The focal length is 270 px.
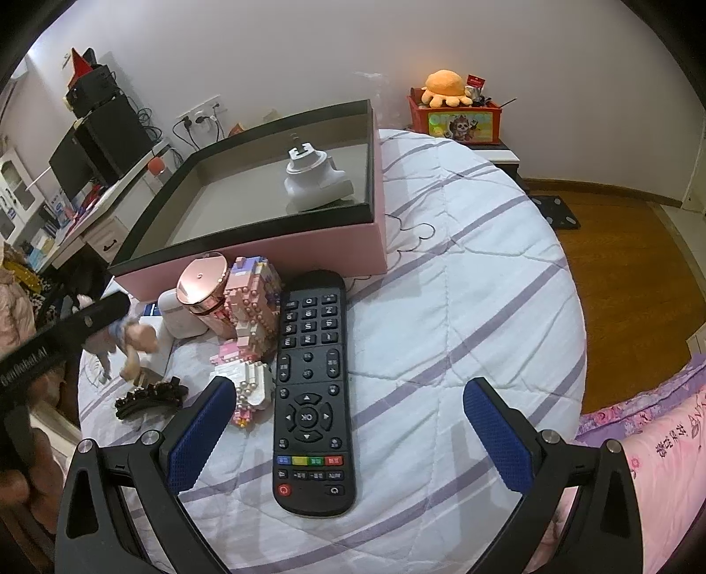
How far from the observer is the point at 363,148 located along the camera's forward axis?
0.984 feet

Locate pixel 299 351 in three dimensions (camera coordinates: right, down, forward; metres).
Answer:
(-0.029, 0.028, 0.158)

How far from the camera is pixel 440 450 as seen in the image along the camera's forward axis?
0.12 m

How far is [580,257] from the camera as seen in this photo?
897 mm

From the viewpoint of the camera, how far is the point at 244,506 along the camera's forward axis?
119 mm

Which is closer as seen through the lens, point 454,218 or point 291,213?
point 454,218

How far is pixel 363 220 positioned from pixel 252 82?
116.7cm

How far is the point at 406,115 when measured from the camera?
93.4 cm

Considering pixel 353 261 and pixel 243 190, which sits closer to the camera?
pixel 353 261

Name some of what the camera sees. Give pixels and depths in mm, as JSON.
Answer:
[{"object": "pink brick model", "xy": [252, 309], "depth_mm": 155}, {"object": "black remote", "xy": [311, 389], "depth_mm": 144}, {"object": "rose-gold jar", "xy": [205, 287], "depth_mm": 160}]

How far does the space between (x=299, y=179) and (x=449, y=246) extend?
136 millimetres

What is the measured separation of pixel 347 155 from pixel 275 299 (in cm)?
21.8

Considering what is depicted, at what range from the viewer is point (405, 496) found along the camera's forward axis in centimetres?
10.9

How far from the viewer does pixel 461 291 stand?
16.6 centimetres

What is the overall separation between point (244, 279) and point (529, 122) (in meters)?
1.45

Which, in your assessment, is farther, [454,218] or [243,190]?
[243,190]

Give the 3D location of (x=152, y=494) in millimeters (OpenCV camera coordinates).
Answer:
(-48, 47, 41)

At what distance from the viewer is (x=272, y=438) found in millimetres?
143
